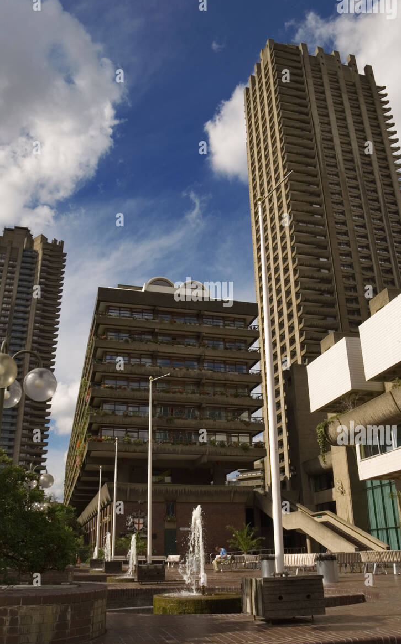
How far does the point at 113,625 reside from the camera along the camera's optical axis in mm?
9386

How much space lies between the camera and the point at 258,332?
57664mm

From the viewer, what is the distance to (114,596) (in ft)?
48.8

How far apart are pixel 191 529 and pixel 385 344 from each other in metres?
23.4

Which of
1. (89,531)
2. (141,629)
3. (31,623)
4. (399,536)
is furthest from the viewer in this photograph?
(89,531)

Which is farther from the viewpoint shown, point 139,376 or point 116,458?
point 139,376

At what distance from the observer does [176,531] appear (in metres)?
49.5

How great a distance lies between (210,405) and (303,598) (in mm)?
46694

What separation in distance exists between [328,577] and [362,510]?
30.8m

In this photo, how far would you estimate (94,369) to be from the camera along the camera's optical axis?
53089 mm

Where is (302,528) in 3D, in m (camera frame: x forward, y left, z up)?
(44.25, -8.16, -16.45)

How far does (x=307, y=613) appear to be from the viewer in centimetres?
875

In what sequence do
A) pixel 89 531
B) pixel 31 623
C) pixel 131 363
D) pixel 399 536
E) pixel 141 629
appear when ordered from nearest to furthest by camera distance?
pixel 31 623
pixel 141 629
pixel 399 536
pixel 131 363
pixel 89 531

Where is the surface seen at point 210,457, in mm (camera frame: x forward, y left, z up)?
(52833, -950, -12946)

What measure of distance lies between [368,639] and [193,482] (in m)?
50.9

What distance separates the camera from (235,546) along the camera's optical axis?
47.5 m

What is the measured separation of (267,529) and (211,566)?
1985cm

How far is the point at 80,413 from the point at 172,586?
61.6m

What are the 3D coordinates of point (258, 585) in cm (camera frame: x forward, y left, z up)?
(887, -93, -420)

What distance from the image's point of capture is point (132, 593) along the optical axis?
50.1ft

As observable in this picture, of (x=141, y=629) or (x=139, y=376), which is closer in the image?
(x=141, y=629)

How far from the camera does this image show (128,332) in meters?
56.4

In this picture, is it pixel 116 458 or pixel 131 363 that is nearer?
pixel 116 458
